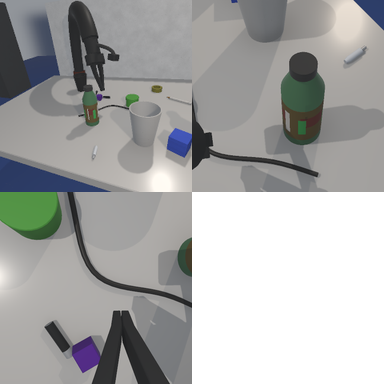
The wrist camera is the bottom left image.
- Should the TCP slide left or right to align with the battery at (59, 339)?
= left
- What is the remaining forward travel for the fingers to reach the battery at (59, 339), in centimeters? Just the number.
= 3.0
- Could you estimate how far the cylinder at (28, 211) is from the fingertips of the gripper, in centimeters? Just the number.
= 11.4
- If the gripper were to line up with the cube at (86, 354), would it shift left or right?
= left
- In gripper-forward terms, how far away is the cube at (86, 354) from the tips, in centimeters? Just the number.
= 1.8
